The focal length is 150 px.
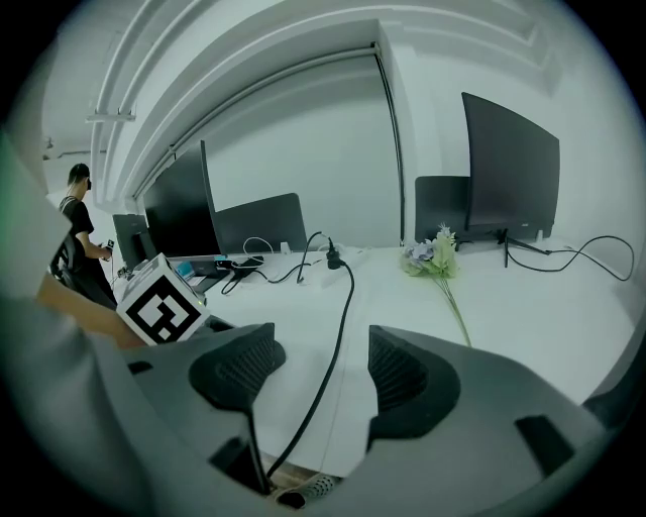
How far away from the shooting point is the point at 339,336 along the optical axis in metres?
0.22

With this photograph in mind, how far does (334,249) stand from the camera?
1.552ft

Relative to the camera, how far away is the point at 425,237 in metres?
0.49

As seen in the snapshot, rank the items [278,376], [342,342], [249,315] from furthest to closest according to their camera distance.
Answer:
1. [249,315]
2. [342,342]
3. [278,376]

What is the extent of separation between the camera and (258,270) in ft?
1.79

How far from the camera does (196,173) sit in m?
0.30

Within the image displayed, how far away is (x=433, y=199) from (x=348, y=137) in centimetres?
50.6

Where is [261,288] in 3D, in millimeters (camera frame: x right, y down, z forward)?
(-183, 102, 430)

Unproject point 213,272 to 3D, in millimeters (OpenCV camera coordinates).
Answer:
(-426, 71, 516)

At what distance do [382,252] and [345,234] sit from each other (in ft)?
1.16

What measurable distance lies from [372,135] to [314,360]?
879mm

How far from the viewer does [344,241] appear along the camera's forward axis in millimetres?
865

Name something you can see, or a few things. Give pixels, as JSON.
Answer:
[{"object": "person", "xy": [76, 218]}, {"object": "black cable", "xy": [341, 325]}]

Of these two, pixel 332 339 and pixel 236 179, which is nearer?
pixel 332 339

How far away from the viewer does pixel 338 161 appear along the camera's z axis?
700 mm

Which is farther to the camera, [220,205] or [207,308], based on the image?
[220,205]

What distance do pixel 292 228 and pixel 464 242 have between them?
2.264ft

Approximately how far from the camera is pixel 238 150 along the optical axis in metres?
0.79
